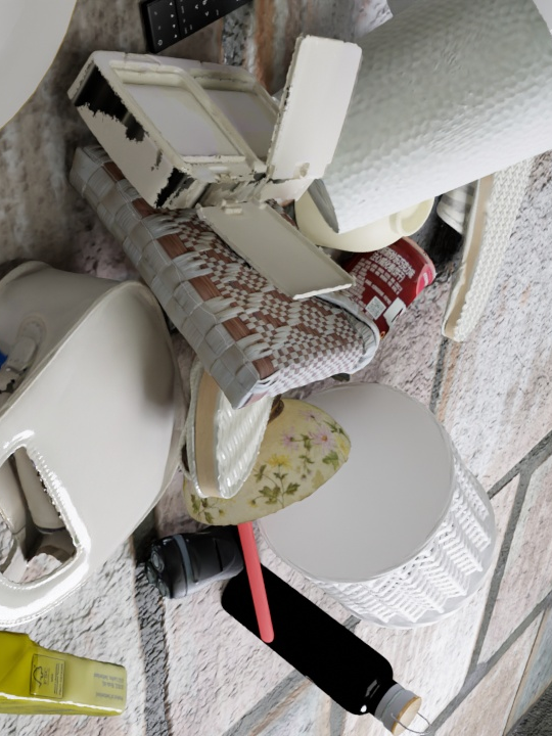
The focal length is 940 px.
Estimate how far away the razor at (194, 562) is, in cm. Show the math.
Edges: (145, 572), (242, 552)
True size across the line of sight ~ 8.8 cm
Size in pixels = sqrt((242 - 145)**2 + (572 - 552)**2) = 99 px
Depth = focal length * true size / size in pixels = 940 * 8.8 / 99 = 83.6 cm
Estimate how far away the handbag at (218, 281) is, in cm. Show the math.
Edges: (70, 172), (376, 352)
True size across the line of sight ~ 21.0 cm
Size in pixels = sqrt((376 - 70)**2 + (352 - 172)**2) = 355 px
Depth = focal length * true size / size in pixels = 940 * 21.0 / 355 = 55.6 cm
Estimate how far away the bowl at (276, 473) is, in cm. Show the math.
Edges: (202, 524), (328, 414)
True size across the line of sight ~ 13.1 cm
Size in pixels = sqrt((328 - 202)**2 + (524 - 414)**2) = 167 px
Depth = focal length * true size / size in pixels = 940 * 13.1 / 167 = 73.7 cm
